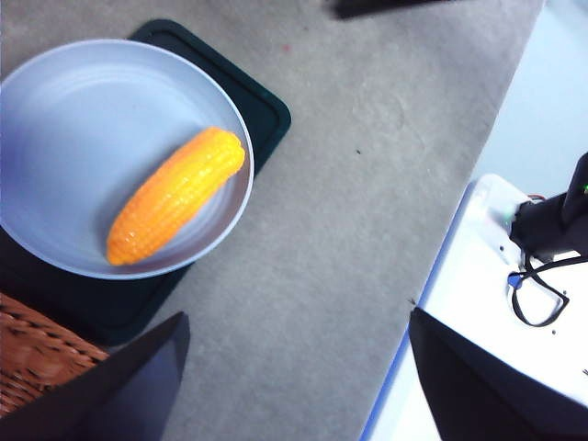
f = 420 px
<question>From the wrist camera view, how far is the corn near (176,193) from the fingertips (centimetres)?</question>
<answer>22.3</answer>
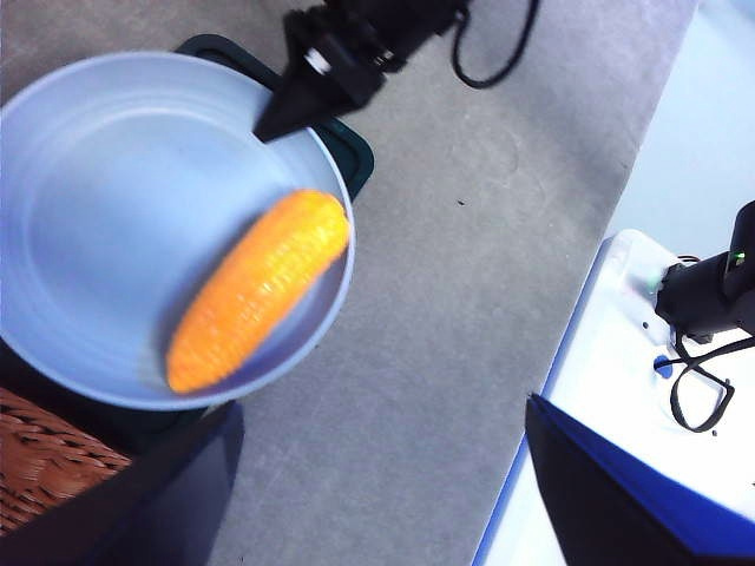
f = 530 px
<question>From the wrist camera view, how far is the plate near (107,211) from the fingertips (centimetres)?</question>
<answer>25.0</answer>
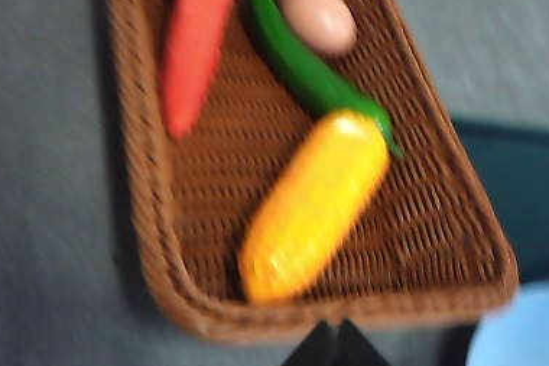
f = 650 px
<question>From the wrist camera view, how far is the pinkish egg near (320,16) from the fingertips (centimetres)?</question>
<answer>35.4</answer>
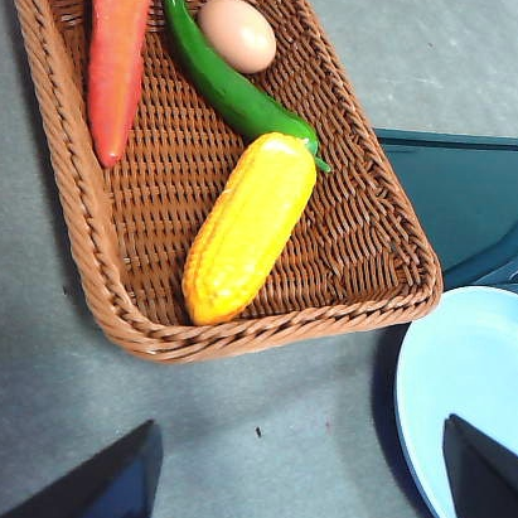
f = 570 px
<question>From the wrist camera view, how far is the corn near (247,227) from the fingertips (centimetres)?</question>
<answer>19.5</answer>
